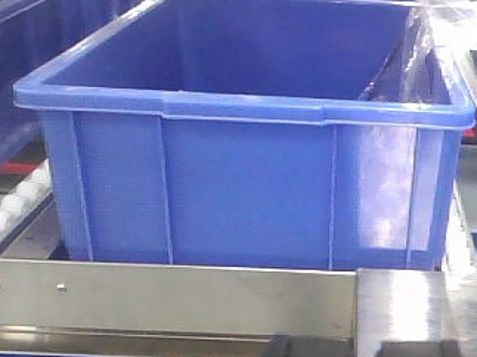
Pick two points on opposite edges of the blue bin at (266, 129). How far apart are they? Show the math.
Actual span ≈ 31.9 cm
Endpoints: (42, 120), (458, 137)
Span in the image = √((458 − 42)² + (137 − 120)²) = 416 px
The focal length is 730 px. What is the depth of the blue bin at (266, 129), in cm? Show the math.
Distance = focal length × actual span ÷ span in the image = 730 × 31.9 ÷ 416 = 56.0 cm
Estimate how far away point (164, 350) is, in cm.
64.6
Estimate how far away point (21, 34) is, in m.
0.837
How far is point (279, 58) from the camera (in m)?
0.983
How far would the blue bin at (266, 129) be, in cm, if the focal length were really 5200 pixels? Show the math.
Distance = focal length × actual span ÷ span in the image = 5200 × 31.9 ÷ 416 = 398.8 cm
